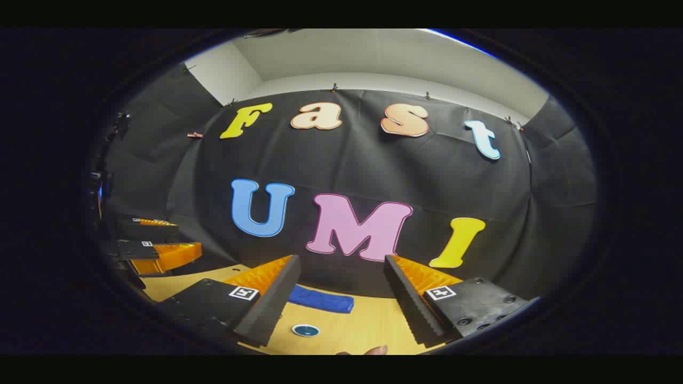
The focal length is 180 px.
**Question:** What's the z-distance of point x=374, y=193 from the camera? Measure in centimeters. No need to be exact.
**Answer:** 71 centimeters

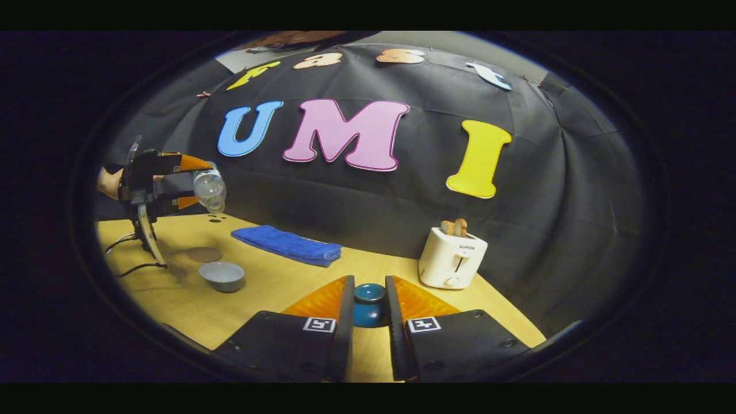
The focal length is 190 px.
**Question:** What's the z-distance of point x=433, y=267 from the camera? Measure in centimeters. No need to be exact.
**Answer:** 35 centimeters

